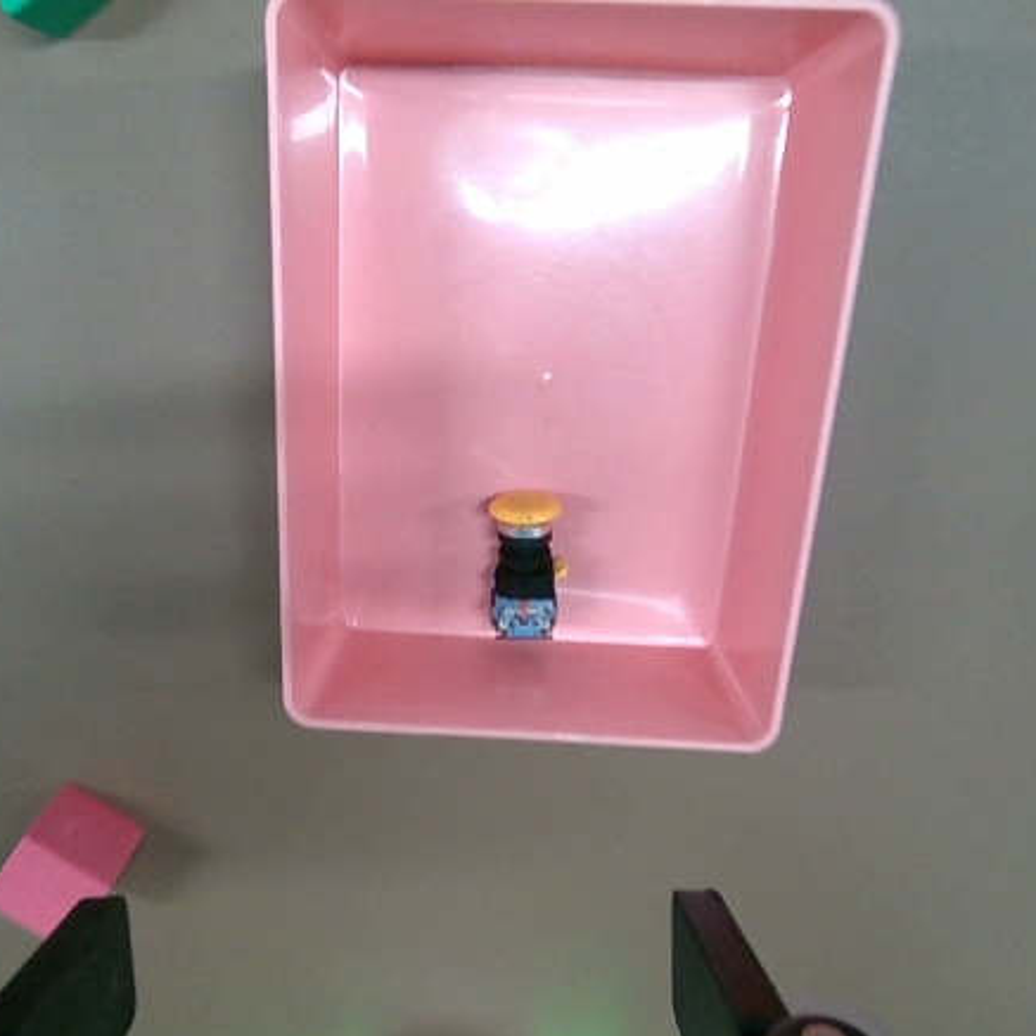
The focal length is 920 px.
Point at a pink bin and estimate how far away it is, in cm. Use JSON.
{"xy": [570, 224], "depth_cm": 45.9}
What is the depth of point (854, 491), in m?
0.499
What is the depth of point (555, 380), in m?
0.487
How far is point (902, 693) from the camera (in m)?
0.537
